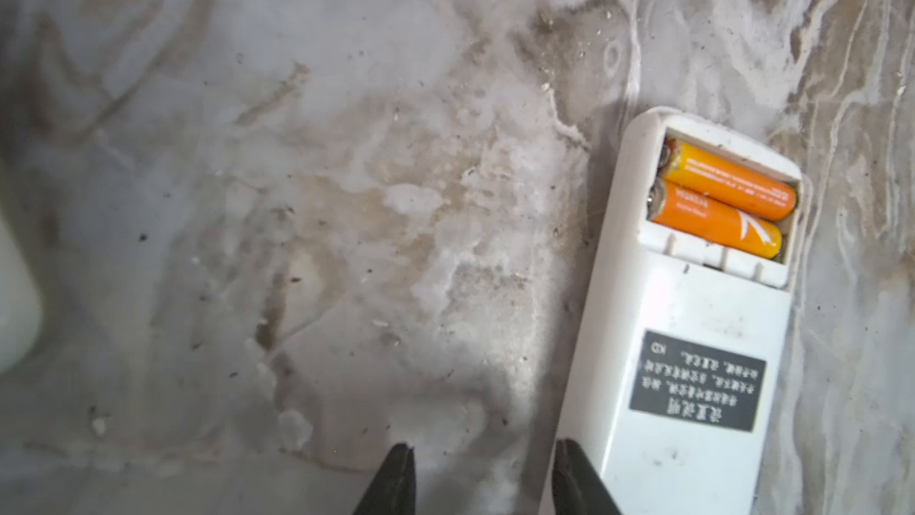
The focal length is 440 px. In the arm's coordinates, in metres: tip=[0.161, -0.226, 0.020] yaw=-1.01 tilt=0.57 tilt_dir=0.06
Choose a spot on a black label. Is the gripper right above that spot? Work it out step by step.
Black label: pixel (697, 381)
Where the gripper would land: (463, 447)
Error right in the image ≈ 0.052 m
Error up in the image ≈ 0.016 m
Image right, in the arm's axes = (cos(yaw), sin(yaw)) = (cos(-1.01), sin(-1.01)) = (0.532, -0.847)
Image up, in the arm's axes = (-sin(yaw), cos(yaw)) = (0.847, 0.532)
Move = error right × image right + error up × image up = 0.052 × (0.532, -0.847) + 0.016 × (0.847, 0.532) = (0.041, -0.036) m
Goal = tip + move = (0.161, -0.226) + (0.041, -0.036) = (0.202, -0.262) m
Length of the move = √(0.041² + (-0.036)²) = 0.055 m
Lined up (within 0.02 m)? 0.055 ≥ 0.02, so no
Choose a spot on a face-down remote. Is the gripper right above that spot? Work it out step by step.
Face-down remote: pixel (677, 420)
Where the gripper would land: (463, 447)
Error right in the image ≈ 0.046 m
Error up in the image ≈ 0.008 m
Image right, in the arm's axes = (cos(yaw), sin(yaw)) = (cos(-1.01), sin(-1.01)) = (0.532, -0.847)
Image up, in the arm's axes = (-sin(yaw), cos(yaw)) = (0.847, 0.532)
Move = error right × image right + error up × image up = 0.046 × (0.532, -0.847) + 0.008 × (0.847, 0.532) = (0.031, -0.035) m
Goal = tip + move = (0.161, -0.226) + (0.031, -0.035) = (0.192, -0.261) m
Length of the move = √(0.031² + (-0.035)²) = 0.047 m
Lined up (within 0.02 m)? 0.047 ≥ 0.02, so no
